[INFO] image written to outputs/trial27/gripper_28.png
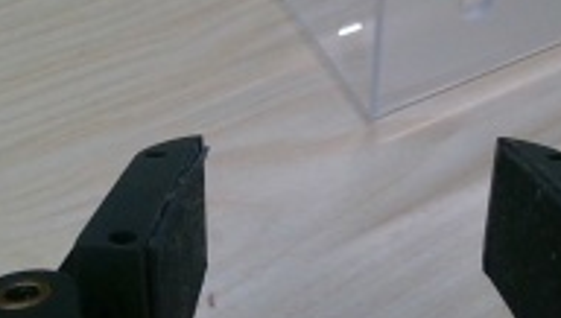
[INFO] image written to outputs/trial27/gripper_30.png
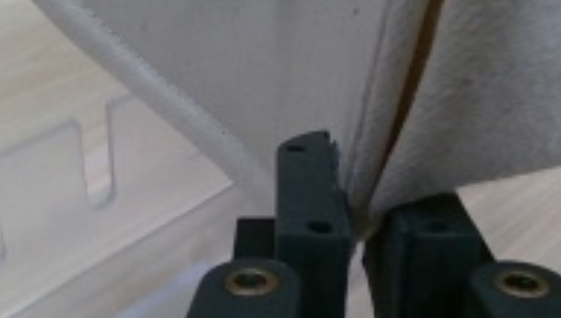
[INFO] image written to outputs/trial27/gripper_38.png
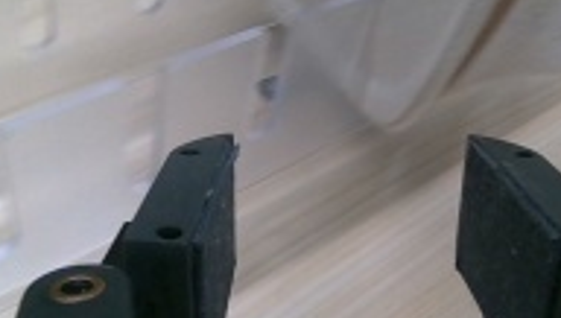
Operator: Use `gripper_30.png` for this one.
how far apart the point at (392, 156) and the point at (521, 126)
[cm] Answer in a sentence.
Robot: Between the point at (392, 156) and the point at (521, 126), the distance is 1.7cm.
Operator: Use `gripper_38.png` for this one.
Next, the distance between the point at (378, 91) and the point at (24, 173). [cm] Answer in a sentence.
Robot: The 3D distance between the point at (378, 91) and the point at (24, 173) comes to 9.7cm.
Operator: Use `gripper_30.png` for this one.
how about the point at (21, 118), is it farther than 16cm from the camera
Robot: yep
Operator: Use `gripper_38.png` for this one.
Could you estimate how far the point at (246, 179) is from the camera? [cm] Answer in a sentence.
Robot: The photo places the point at (246, 179) at a depth of 20.7cm.
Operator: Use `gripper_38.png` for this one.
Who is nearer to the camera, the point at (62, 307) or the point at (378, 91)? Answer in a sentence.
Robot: Checking the point at (62, 307) against the point at (378, 91), the one with less depth is the point at (62, 307).
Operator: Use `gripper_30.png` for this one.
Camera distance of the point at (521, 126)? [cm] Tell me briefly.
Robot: The point at (521, 126) lies at roughly 8.3cm from the camera.
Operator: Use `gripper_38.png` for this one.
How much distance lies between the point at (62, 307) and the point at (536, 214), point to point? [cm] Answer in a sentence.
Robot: The actual distance between the point at (62, 307) and the point at (536, 214) is close to 6.2cm.
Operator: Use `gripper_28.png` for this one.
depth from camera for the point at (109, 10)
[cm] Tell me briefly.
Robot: The camera is separated from the point at (109, 10) by 21.6cm.
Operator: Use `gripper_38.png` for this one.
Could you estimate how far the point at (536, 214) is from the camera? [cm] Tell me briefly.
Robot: The depth of the point at (536, 214) is 8.5cm.
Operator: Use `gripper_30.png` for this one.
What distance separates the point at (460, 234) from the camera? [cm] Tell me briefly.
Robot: The point at (460, 234) sits 8.2cm from the camera.
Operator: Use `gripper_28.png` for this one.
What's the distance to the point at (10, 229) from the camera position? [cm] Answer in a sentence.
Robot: Judging by eye, the point at (10, 229) is 16.6cm from the camera.
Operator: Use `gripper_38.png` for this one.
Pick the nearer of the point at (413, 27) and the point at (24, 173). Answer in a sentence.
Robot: From the camera's viewpoint, the closer of the point at (413, 27) and the point at (24, 173) is the point at (24, 173).
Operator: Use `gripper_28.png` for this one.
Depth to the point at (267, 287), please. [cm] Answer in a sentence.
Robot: The camera sees the point at (267, 287) at a depth of 15.1cm.
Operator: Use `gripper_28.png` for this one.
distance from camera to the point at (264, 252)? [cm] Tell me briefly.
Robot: The depth of the point at (264, 252) is 15.7cm.
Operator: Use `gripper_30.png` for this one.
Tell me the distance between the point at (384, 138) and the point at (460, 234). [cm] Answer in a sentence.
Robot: The distance from the point at (384, 138) to the point at (460, 234) is 1.7cm.
